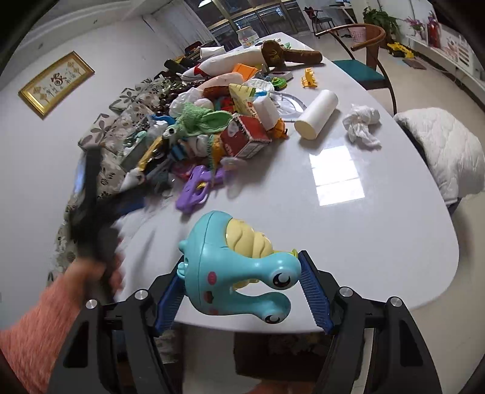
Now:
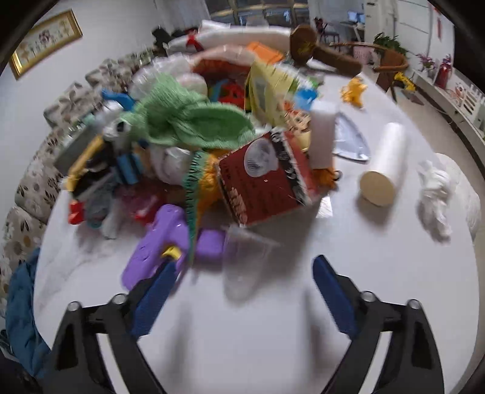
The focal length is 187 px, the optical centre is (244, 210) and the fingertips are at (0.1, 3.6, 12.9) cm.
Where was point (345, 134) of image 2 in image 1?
[296, 108]
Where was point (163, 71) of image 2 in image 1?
[185, 99]
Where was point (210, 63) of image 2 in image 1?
[210, 89]
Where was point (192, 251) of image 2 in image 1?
[212, 180]
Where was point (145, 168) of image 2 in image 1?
[187, 150]
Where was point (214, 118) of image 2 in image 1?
[215, 118]
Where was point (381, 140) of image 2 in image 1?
[311, 103]
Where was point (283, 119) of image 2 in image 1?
[249, 111]
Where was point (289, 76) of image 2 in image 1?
[249, 88]
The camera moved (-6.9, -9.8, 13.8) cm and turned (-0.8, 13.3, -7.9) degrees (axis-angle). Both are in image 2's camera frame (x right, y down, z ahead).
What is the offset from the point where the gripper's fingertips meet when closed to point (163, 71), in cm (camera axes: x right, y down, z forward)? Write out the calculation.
Match in image 1: (185, 99)
Lens distortion: too large to triangulate
Depth ≈ 16.0 cm
Right of the camera ≈ -9.7 cm
Down from the camera ≈ -16.6 cm
From the fingertips = (right, down, depth) - fingertips = (-9.7, -16.6, 16.0) - (0.1, 3.6, 12.9) = (-9.8, -20.2, 3.1) cm
Is that point where the fingertips would close? no
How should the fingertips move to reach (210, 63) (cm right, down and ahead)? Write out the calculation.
Match in image 1: (210, 89)
Lens distortion: too large to triangulate
Depth ≈ 17.6 cm
Right of the camera ≈ -4.3 cm
Down from the camera ≈ -18.3 cm
From the fingertips = (right, down, depth) - fingertips = (-4.3, -18.3, 17.6) - (0.1, 3.6, 12.9) = (-4.4, -21.9, 4.7) cm
Is that point where the fingertips would close? no
